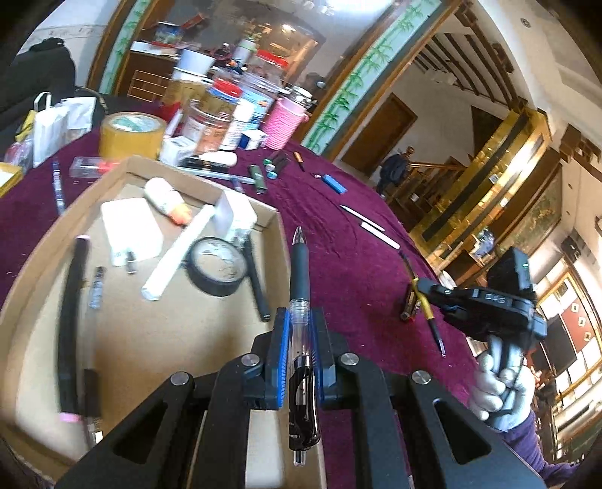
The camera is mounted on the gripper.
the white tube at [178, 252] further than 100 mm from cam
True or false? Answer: true
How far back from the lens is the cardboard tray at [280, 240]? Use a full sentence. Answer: Looking through the camera, the cardboard tray at [280, 240] is about 255 mm away.
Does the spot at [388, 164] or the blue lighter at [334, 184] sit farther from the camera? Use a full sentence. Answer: Checking the spot at [388, 164] against the blue lighter at [334, 184], the farther from the camera turns out to be the spot at [388, 164].
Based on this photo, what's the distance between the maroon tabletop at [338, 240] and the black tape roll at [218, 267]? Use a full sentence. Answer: A straight line from the maroon tabletop at [338, 240] to the black tape roll at [218, 267] would be 252 mm long.
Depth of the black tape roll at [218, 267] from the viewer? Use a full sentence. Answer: In this image, the depth of the black tape roll at [218, 267] is roughly 219 mm.
